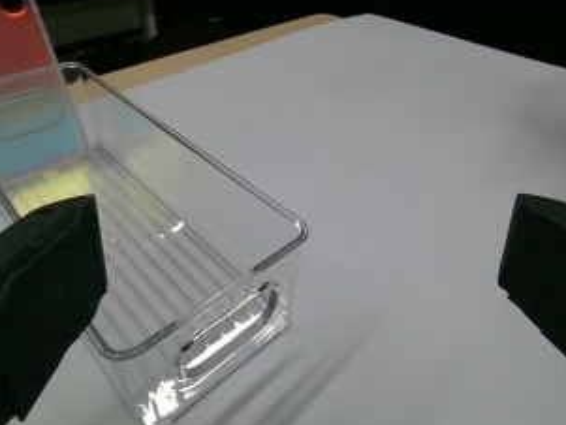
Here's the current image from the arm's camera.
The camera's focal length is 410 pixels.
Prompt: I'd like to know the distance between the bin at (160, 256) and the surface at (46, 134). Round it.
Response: Around 0.15 m

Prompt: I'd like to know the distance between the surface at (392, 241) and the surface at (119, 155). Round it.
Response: Around 0.23 m

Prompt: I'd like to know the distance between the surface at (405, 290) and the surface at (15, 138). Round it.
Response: Around 0.30 m

